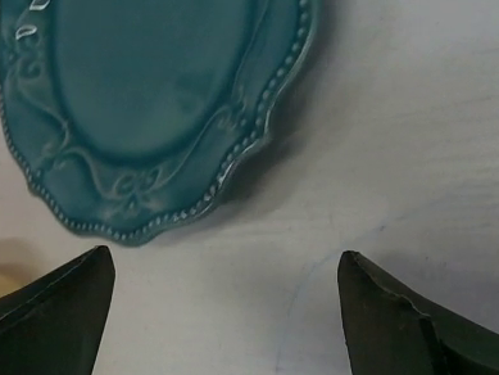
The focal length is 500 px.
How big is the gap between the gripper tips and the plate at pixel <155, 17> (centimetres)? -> 13.1 centimetres
